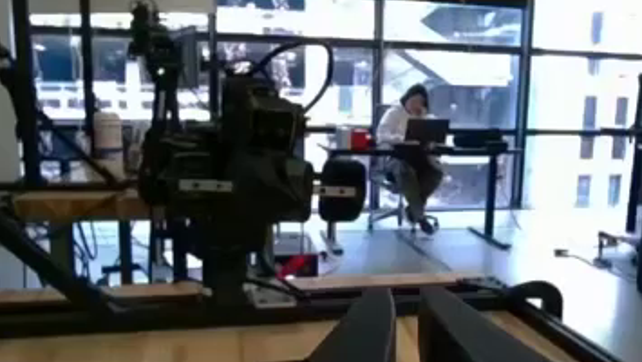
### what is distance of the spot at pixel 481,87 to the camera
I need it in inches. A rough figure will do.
180in

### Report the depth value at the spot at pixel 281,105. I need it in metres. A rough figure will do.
0.56m

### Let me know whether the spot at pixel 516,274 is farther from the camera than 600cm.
no

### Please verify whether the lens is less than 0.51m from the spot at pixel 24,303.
no

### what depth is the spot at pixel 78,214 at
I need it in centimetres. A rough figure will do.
161cm

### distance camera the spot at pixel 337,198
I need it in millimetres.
579mm

